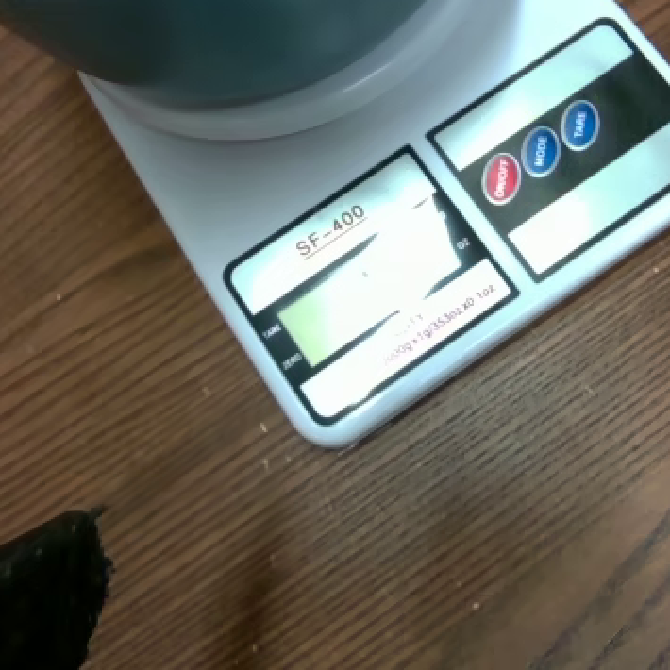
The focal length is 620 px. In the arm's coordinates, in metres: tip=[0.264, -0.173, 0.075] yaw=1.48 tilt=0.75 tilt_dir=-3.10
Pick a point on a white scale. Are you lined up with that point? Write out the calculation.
White scale: pixel (502, 151)
Going straight down, the gripper lands at: (438, 532)
Gap right in the picture ≈ 0.021 m
Gap up in the picture ≈ 0.108 m
Picture right, in the arm's axes = (cos(yaw), sin(yaw)) = (cos(1.48), sin(1.48)) = (0.091, 0.996)
Picture up, in the arm's axes = (-sin(yaw), cos(yaw)) = (-0.996, 0.091)
Move = gap right × picture right + gap up × picture up = 0.021 × (0.091, 0.996) + 0.108 × (-0.996, 0.091) = (-0.106, 0.031) m
New position = tip + move = (0.264, -0.173) + (-0.106, 0.031) = (0.158, -0.142) m
Distance to move = √((-0.106)² + 0.031²) = 0.110 m
Lined up (within 0.02 m)? 0.110 ≥ 0.02, so no
